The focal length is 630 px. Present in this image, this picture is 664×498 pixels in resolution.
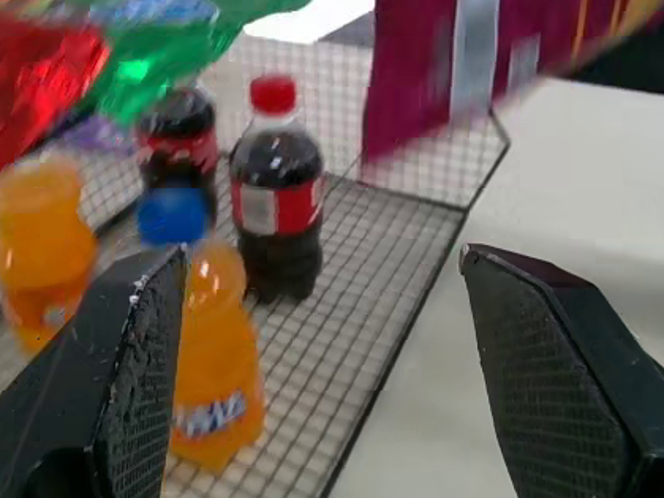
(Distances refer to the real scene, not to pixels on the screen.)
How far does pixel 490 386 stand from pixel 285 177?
279 millimetres

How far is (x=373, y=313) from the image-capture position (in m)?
0.42

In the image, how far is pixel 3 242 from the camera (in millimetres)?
316

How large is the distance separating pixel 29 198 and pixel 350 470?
219mm

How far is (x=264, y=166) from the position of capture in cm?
36.5

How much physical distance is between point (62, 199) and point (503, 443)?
0.946ft

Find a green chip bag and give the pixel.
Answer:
(158, 22)

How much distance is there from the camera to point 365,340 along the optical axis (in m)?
0.40

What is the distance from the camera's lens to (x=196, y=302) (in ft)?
0.88

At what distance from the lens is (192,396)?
287 millimetres

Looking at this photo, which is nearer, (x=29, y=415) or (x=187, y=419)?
(x=29, y=415)

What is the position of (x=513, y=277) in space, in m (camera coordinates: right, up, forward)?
(0.025, -0.004, 0.089)

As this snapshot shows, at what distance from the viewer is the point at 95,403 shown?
0.198 feet

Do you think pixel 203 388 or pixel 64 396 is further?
pixel 203 388

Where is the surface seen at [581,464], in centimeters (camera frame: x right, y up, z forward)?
(2.7, -2.3, 7.2)

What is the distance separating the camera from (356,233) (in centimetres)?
48.3

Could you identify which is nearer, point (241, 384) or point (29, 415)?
point (29, 415)
